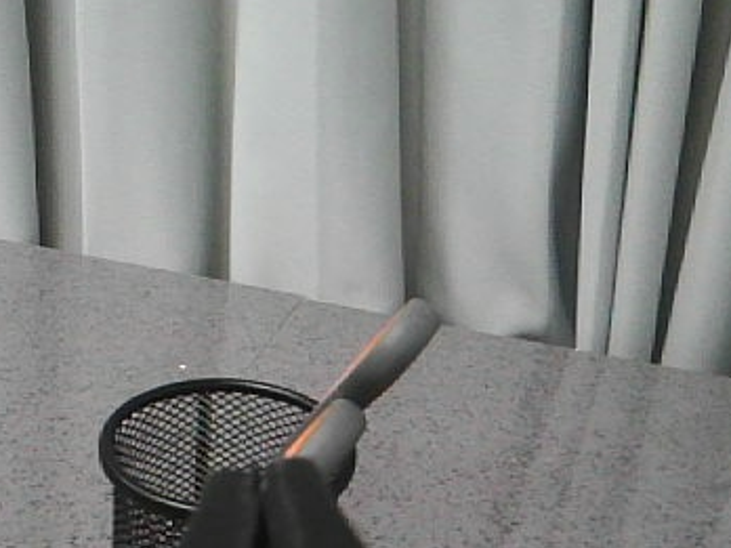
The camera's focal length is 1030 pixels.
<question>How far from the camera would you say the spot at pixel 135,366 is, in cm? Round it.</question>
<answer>60</answer>
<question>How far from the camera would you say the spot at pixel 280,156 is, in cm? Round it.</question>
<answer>69</answer>
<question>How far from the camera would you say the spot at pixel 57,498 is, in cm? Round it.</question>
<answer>47</answer>
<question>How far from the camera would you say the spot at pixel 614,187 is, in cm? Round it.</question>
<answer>67</answer>
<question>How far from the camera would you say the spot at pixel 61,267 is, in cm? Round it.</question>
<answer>73</answer>
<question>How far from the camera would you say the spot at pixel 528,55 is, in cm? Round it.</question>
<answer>67</answer>
